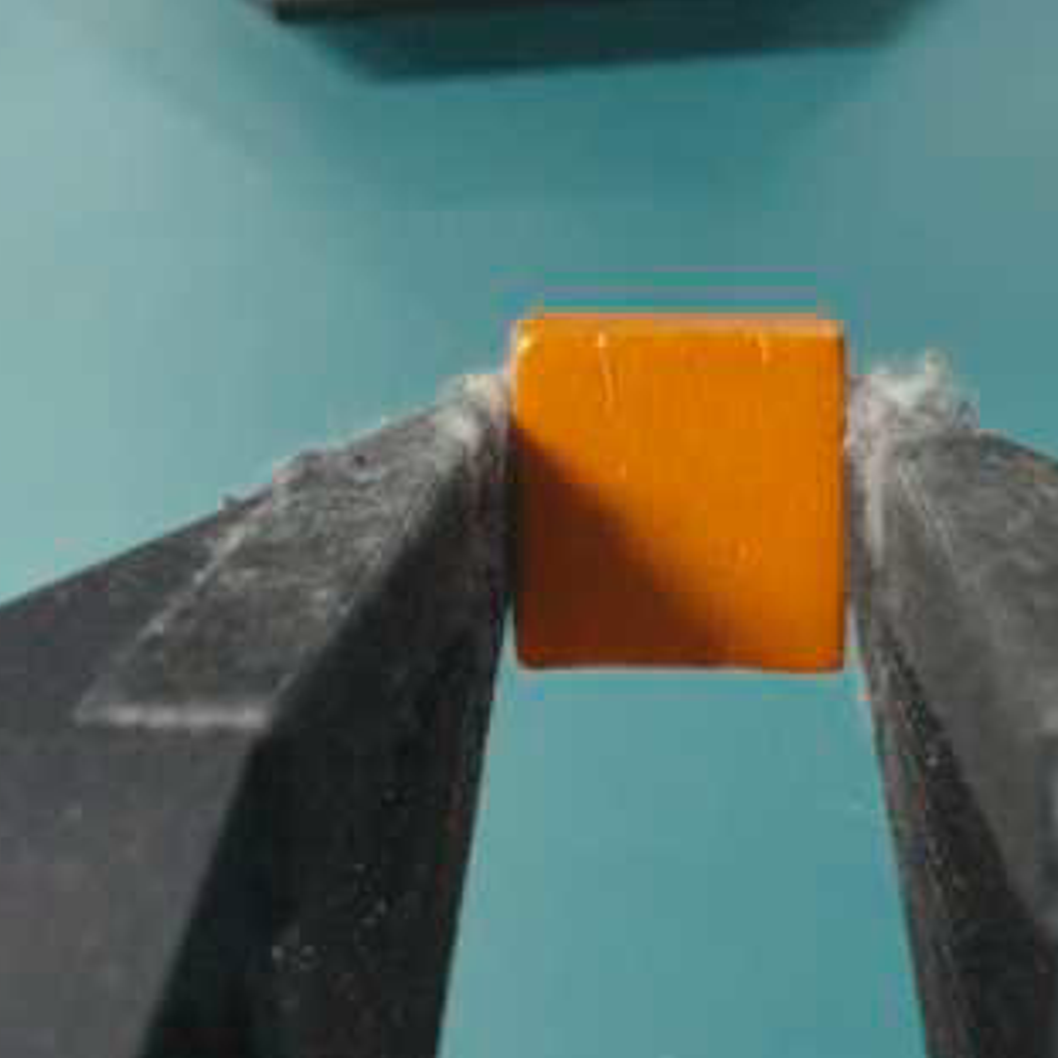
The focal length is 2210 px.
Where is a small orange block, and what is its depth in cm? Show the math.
Position in the image: (678, 488)
Endpoints: (676, 314), (676, 668)
Size in the image = 668 − 314 = 354 px
True size ≈ 2.6 cm
Distance = focal length × true size ÷ size in the image = 2210 × 2.6 ÷ 354 = 16.2 cm
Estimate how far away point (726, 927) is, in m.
0.32
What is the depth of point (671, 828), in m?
0.33
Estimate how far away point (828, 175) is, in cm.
37.3
